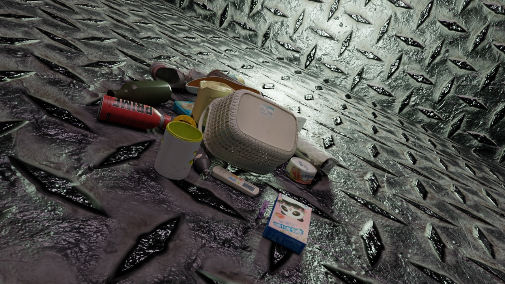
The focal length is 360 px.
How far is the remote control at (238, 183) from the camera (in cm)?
88.0
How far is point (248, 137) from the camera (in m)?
0.872
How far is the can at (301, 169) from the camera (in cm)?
105.9
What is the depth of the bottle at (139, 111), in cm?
92.9
